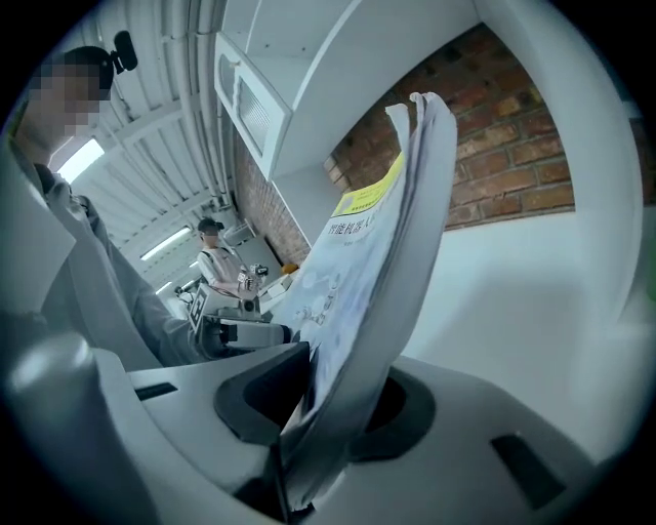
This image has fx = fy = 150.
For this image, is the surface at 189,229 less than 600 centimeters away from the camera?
yes
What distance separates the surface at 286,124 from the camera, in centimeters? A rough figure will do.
That's 27 centimeters.
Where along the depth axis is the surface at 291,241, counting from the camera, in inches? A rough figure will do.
It's roughly 64 inches from the lens.
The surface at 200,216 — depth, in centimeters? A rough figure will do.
278 centimeters from the camera.
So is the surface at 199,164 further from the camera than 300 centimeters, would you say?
no
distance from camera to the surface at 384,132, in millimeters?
Somewhere near 393 millimeters.
